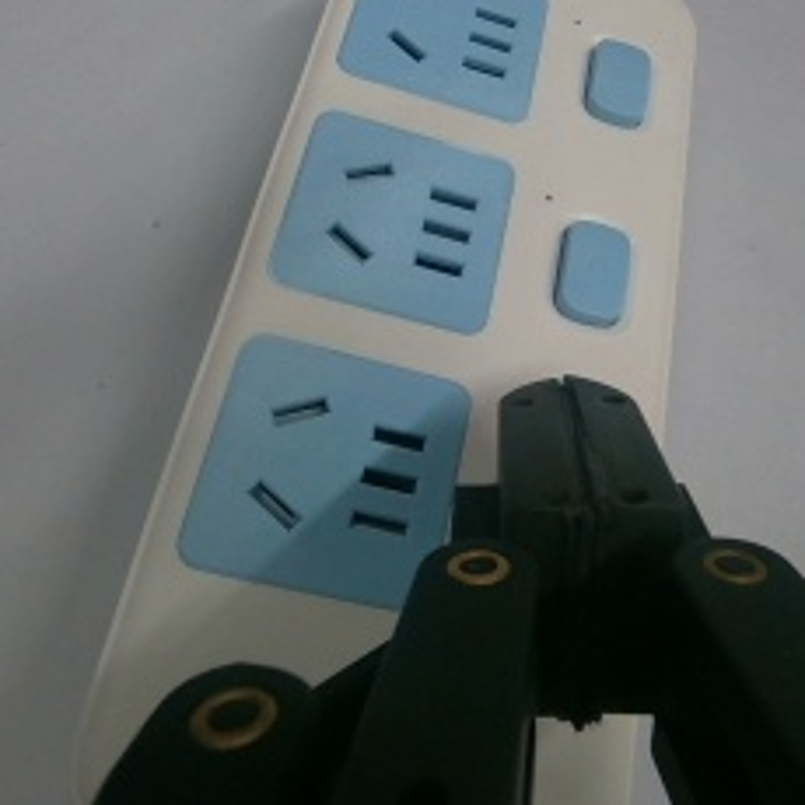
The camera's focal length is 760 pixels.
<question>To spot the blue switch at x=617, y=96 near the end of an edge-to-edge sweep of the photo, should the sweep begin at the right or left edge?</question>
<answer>left</answer>
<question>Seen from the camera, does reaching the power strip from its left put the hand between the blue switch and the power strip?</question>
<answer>no</answer>
